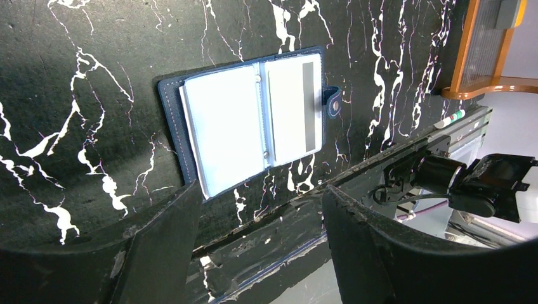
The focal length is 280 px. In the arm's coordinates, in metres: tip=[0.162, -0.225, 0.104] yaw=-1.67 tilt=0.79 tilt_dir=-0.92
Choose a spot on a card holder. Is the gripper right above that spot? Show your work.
Card holder: at (245, 120)
Going straight down, the gripper lands at: (199, 148)
Gap right in the image ≈ 0.043 m
Gap up in the image ≈ 0.015 m
Image right, in the arm's axes = (cos(yaw), sin(yaw)) = (cos(-1.67), sin(-1.67)) = (-0.099, -0.995)
Image up, in the arm's axes = (-sin(yaw), cos(yaw)) = (0.995, -0.099)
Move = gap right * image right + gap up * image up = 0.043 * (-0.099, -0.995) + 0.015 * (0.995, -0.099) = (0.011, -0.044) m
New position = tip + move = (0.162, -0.225) + (0.011, -0.044) = (0.173, -0.269) m
Distance to move = sqrt(0.011^2 + (-0.044)^2) = 0.045 m
Lined up (within 0.02 m)? 0.045 >= 0.02, so no
